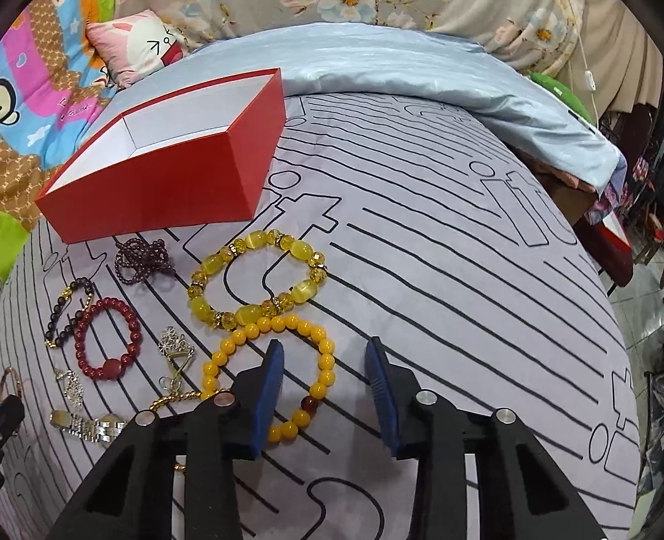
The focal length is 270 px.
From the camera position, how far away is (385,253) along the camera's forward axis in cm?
15.8

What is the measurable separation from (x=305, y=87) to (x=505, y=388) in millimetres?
394

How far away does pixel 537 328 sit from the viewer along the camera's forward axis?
4.86 inches

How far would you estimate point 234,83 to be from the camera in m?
0.25

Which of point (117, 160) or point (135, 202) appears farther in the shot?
point (117, 160)

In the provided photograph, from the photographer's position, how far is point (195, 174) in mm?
147

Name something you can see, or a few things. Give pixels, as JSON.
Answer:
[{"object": "yellow crystal bracelet", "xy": [254, 240]}, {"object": "orange bead bracelet", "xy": [219, 359]}]

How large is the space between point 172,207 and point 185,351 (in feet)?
0.34

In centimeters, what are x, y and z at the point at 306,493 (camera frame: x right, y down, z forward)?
(-1.0, 9.4, 8.6)

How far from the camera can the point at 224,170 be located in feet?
0.48

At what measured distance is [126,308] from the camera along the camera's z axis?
0.443 feet

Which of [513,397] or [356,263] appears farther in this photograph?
[356,263]

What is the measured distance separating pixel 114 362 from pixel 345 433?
13.4cm

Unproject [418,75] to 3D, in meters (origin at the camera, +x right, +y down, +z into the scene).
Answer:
(0.134, -0.299, 0.324)

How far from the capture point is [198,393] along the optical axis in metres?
0.11

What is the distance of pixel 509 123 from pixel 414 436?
1.579ft

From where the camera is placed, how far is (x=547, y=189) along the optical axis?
0.39 meters
